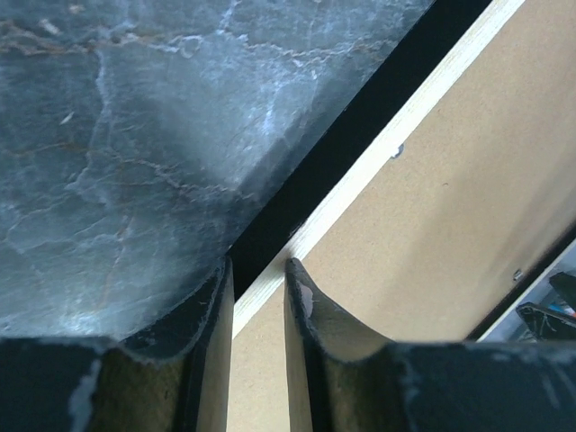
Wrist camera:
Who's farther from the camera here, the spot at (464, 251) or the spot at (168, 329)? Reply in plain English.
Measured from the camera, the farther of the spot at (464, 251) and the spot at (168, 329) is the spot at (464, 251).

Give me the range from the camera to the spot at (338, 276). I need it in cm. A rough figure will do. Reply in plain English.
The spot at (338, 276) lies at roughly 21 centimetres from the camera.

i need the depth for the spot at (407, 369)
I need it in cm. A rough figure will do. Reply in plain English.
The depth of the spot at (407, 369) is 3 centimetres.

